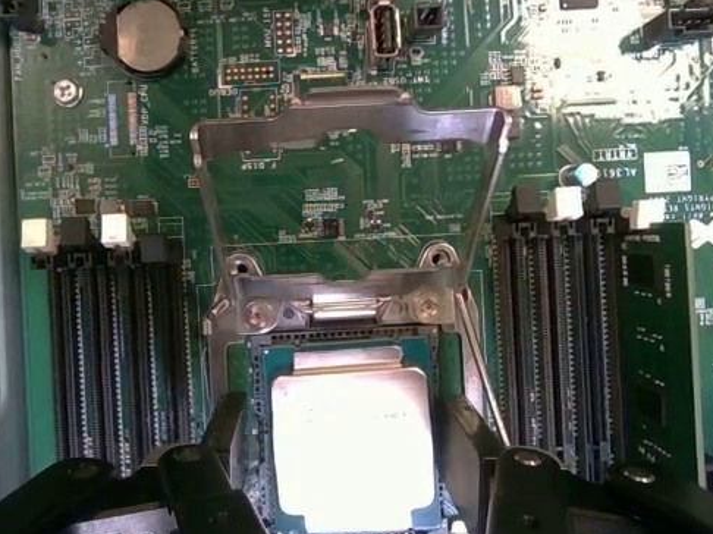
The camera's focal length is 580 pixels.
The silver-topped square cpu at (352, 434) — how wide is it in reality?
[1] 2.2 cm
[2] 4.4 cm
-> 2
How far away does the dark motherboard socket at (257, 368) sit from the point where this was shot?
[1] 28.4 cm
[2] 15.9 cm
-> 2
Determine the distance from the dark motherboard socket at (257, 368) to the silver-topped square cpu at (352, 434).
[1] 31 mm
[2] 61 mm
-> 1
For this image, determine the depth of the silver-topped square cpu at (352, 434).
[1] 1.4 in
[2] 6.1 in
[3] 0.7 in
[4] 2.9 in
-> 2
